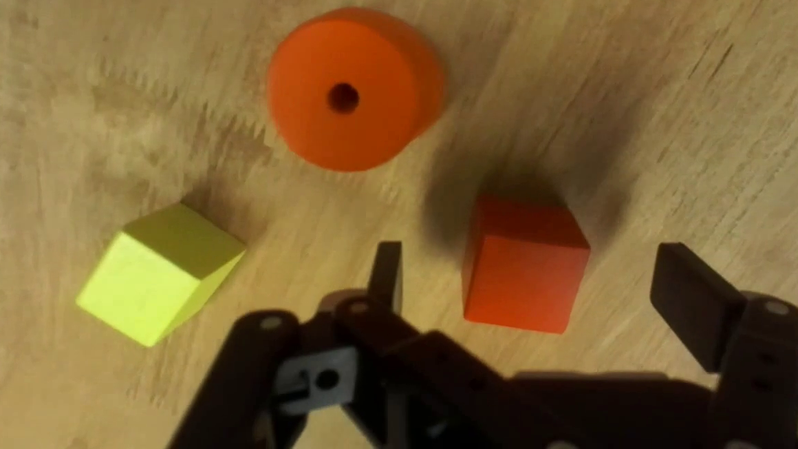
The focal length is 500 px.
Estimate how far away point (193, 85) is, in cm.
15.8
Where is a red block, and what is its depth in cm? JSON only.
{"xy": [525, 284], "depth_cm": 14.8}
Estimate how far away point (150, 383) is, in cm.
20.8
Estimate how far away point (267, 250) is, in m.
0.18
